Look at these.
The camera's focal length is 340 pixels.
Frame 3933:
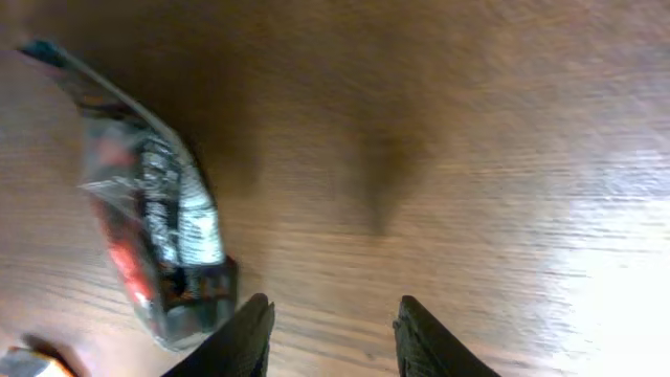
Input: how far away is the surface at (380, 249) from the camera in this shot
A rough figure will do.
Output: Maybe 0.11 metres.
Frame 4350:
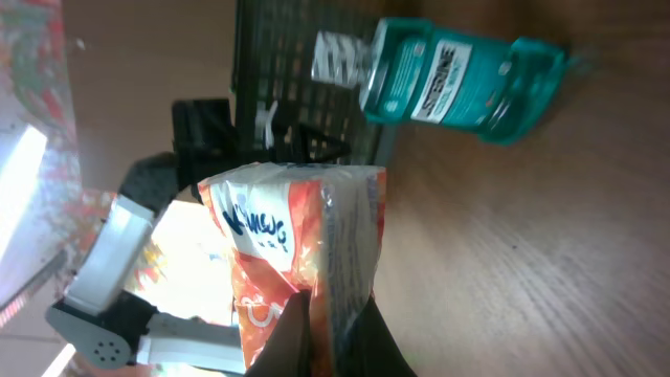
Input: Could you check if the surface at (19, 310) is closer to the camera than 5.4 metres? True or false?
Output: true
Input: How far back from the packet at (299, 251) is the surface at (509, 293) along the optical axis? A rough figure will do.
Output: It's 0.19 metres deeper.
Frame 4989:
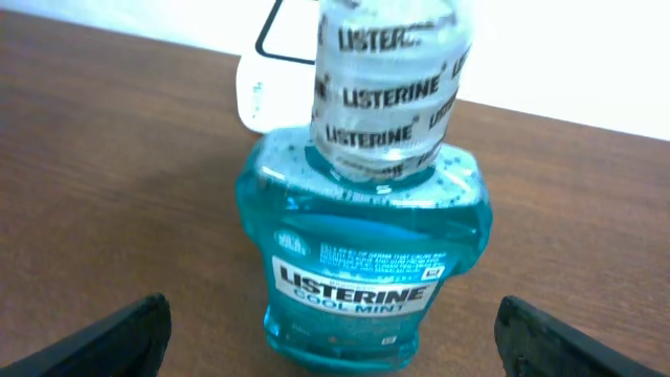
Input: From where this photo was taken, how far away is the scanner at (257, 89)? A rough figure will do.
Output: Close to 0.28 metres.
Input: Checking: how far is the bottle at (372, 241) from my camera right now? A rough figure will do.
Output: Looks like 0.09 metres.
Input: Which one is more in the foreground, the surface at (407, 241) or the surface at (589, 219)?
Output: Pretty sure it's the surface at (407, 241).
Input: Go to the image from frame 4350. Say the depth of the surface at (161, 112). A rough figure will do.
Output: It's about 0.97 metres away.
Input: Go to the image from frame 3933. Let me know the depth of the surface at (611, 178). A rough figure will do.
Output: About 0.08 metres from the camera.
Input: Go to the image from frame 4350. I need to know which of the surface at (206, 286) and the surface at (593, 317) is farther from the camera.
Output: The surface at (206, 286) is the farther one.
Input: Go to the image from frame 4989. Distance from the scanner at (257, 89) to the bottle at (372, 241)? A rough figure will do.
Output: About 0.23 metres apart.
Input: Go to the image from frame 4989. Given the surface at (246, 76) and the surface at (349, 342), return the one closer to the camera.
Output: The closer one is the surface at (349, 342).
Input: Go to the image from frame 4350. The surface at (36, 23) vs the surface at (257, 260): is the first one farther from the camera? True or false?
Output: true
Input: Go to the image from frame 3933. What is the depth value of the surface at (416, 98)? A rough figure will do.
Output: Roughly 0.09 metres.
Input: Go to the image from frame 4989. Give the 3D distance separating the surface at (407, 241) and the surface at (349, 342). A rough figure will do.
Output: I get 0.08 metres.
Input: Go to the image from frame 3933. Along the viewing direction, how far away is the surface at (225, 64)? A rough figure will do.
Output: Its depth is about 0.10 metres.
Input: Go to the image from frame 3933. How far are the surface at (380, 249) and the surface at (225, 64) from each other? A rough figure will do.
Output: Roughly 0.08 metres.
